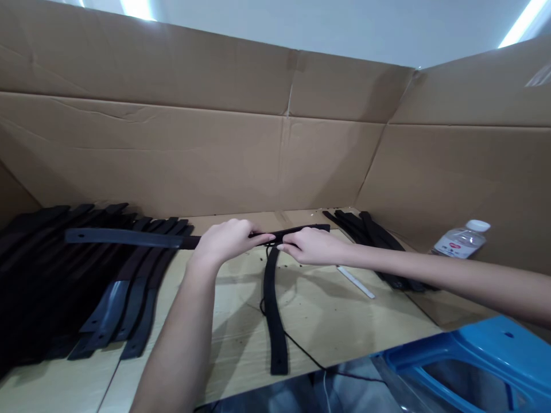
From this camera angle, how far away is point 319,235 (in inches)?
10.64

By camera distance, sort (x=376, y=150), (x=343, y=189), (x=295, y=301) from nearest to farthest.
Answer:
1. (x=295, y=301)
2. (x=376, y=150)
3. (x=343, y=189)

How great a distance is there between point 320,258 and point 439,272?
0.432 ft

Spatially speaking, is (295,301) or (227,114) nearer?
(295,301)

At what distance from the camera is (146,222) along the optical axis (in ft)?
1.809

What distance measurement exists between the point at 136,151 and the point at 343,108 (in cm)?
62.9

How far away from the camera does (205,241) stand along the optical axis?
0.263 m

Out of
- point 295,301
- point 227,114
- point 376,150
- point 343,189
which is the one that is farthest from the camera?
point 343,189

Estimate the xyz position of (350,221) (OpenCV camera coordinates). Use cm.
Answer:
(27.7, 7.4, 65.1)

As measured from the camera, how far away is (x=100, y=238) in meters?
0.267

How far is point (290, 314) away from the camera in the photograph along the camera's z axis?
0.344 metres

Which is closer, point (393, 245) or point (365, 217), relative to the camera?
point (393, 245)

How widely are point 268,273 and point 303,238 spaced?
0.755 feet

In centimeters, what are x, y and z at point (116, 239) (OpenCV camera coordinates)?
(-23.1, 6.5, 27.1)

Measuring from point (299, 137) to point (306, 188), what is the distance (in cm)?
24.7

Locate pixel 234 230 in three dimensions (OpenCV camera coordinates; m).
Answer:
(-0.061, 0.048, 0.270)

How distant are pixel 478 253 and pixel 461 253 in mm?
76

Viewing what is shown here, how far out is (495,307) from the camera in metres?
0.177

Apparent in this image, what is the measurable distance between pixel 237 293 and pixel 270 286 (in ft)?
0.232

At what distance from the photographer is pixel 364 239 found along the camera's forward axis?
0.555 metres

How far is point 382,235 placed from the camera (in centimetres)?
56.5

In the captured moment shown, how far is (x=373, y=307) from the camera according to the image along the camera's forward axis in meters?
0.365
